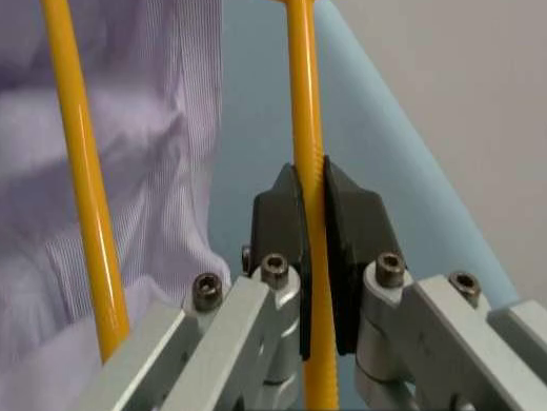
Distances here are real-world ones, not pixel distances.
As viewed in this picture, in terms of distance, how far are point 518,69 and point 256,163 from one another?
1.506ft

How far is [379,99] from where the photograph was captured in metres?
0.53

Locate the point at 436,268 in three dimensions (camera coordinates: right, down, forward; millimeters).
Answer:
(239, 69, 501)

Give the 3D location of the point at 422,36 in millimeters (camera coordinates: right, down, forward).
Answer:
(272, -231, 611)

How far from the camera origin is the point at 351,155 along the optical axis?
539mm

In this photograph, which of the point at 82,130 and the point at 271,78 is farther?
the point at 271,78

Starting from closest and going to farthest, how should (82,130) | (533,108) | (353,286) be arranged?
(353,286)
(82,130)
(533,108)

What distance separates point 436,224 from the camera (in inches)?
19.81

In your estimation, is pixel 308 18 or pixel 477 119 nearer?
pixel 308 18

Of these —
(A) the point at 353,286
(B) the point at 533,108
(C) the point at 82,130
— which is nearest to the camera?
(A) the point at 353,286

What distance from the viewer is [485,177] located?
1.933 ft

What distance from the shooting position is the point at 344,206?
105 mm

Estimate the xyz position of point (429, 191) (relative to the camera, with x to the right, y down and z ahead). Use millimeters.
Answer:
(234, -16, 509)

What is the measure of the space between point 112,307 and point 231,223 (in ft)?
1.61

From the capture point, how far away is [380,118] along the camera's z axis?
52.7 cm

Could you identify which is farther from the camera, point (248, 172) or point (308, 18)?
point (248, 172)

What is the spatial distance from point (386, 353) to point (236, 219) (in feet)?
1.72

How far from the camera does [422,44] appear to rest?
61.2 centimetres

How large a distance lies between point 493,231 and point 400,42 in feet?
0.99

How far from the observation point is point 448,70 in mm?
600

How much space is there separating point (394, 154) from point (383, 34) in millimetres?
219

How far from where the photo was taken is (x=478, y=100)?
1.921ft

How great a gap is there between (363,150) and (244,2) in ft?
0.93
